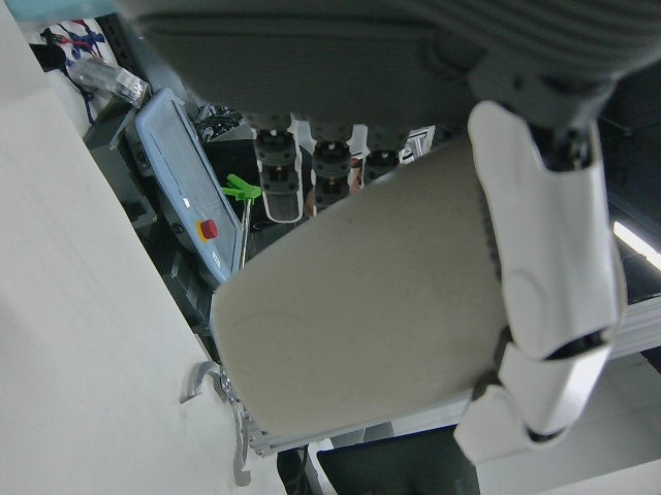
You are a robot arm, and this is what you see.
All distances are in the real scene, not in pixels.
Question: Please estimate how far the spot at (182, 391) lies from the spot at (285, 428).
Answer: 16.9 inches.

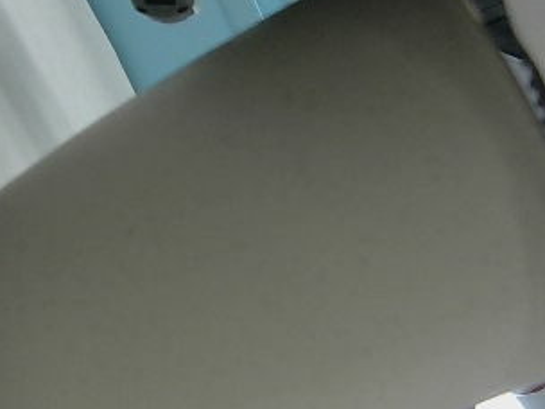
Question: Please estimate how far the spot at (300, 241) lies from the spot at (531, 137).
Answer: 1.2 inches.

